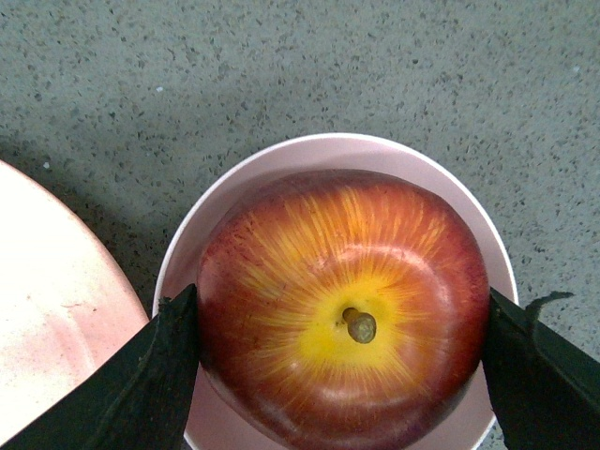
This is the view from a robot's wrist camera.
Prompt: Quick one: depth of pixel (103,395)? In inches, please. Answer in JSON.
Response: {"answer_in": 2.5}

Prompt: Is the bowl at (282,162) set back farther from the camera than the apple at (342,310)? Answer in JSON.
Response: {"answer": true}

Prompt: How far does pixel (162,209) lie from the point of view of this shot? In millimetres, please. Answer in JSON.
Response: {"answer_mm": 155}

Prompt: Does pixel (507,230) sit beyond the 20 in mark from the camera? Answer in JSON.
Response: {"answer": false}

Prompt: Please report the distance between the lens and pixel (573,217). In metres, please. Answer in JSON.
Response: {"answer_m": 0.192}

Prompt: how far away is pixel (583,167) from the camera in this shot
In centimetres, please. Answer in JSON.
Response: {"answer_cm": 19.8}

